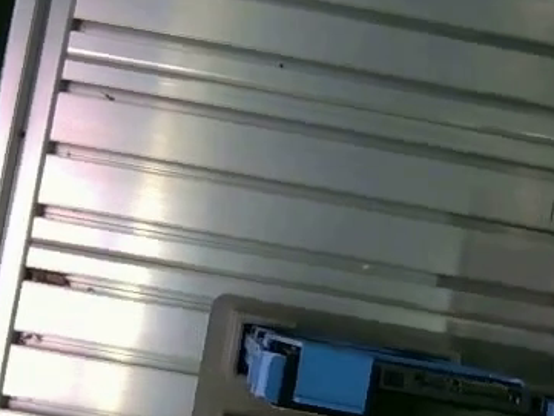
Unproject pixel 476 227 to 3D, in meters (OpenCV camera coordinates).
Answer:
(0.127, 0.013, 0.400)

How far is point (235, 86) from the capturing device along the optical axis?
1.303 ft

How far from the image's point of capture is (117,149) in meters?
0.382

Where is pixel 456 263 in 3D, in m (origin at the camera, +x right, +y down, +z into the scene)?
(0.113, 0.036, 0.394)

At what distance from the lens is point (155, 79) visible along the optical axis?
1.283 feet

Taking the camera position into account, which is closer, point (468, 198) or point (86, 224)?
point (86, 224)

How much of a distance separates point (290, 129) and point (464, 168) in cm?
11.4

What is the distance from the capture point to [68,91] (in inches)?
15.31

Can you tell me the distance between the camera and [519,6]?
424 mm

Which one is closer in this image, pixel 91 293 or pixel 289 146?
pixel 91 293

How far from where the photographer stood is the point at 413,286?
389mm

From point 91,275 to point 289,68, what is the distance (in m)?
0.182

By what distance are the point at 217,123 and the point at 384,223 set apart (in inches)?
4.84

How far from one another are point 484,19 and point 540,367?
0.742 ft

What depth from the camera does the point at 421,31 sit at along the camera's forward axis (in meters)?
0.415

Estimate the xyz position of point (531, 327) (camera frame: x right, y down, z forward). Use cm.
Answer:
(16.1, 7.6, 39.3)

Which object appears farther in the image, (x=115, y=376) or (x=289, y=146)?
(x=289, y=146)

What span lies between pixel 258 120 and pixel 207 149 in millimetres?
38

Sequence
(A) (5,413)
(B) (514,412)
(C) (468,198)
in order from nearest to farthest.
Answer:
(B) (514,412) → (A) (5,413) → (C) (468,198)

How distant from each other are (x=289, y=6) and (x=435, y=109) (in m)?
0.115

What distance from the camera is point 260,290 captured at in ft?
1.239

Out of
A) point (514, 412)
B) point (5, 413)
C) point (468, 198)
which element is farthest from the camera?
point (468, 198)

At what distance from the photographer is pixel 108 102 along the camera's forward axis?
0.386 metres
